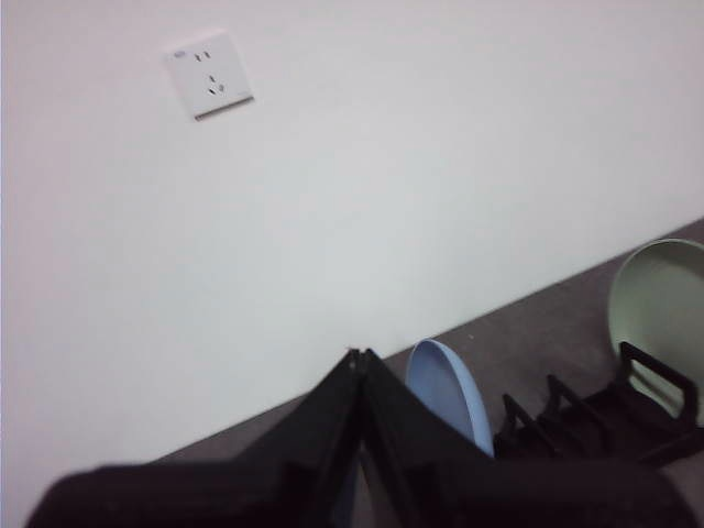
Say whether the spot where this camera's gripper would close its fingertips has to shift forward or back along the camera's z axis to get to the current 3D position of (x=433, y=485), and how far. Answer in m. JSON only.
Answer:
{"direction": "back", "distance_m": 0.076}

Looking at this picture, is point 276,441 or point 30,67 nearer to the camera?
point 276,441

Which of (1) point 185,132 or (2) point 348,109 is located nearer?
(1) point 185,132

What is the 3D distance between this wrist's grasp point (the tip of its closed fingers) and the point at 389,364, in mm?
727

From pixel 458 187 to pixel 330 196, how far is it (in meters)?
0.213

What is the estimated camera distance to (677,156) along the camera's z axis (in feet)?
2.996

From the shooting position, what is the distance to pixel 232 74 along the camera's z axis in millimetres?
672

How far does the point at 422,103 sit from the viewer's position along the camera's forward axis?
757 millimetres

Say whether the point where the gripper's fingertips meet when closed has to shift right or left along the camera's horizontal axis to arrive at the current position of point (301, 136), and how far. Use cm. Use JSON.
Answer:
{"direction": "left", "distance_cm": 8.4}

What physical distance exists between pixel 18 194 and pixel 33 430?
35.5cm

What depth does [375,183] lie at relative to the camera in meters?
0.776

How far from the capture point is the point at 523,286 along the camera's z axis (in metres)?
0.913

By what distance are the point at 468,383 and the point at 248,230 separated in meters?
0.425

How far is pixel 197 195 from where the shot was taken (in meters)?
0.713

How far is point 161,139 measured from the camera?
67.9cm

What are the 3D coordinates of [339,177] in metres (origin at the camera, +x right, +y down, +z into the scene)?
(-0.032, -0.133, 0.758)

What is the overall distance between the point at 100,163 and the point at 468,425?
1.860 feet

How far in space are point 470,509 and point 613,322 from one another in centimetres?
65.0

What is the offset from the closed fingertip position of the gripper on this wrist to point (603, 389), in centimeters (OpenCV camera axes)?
(29.4, 12.5, 47.6)

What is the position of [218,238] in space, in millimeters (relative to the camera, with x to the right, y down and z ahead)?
(-209, -40, 738)

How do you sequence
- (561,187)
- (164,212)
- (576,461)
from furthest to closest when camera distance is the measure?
(561,187) → (164,212) → (576,461)

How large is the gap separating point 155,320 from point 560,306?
2.124 ft

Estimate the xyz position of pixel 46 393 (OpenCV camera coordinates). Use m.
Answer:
(-0.460, 0.189, 0.738)

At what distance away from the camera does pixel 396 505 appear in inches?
3.20

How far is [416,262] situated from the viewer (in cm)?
83.8

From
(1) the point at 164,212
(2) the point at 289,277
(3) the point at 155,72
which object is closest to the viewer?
(3) the point at 155,72

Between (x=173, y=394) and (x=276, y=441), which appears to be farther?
(x=173, y=394)
